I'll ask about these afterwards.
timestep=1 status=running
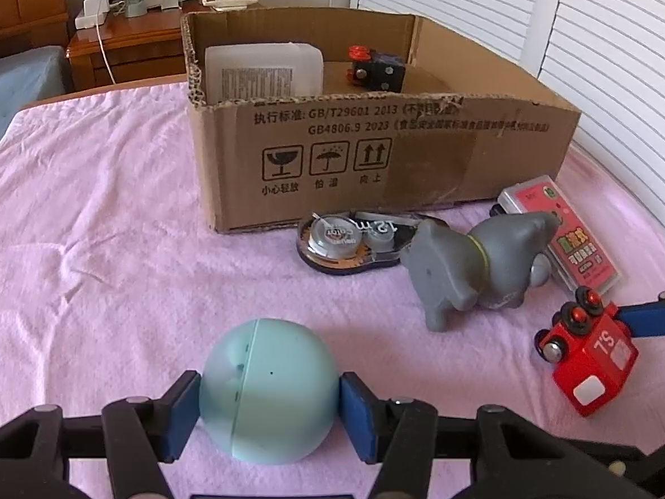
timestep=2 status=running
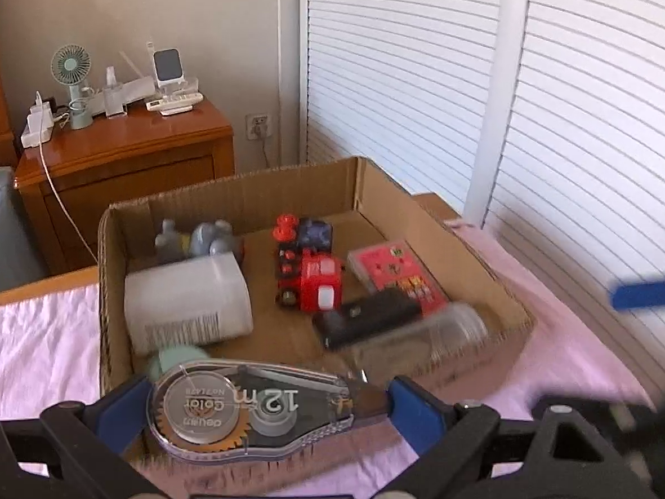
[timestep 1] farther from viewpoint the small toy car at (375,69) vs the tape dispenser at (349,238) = The small toy car.
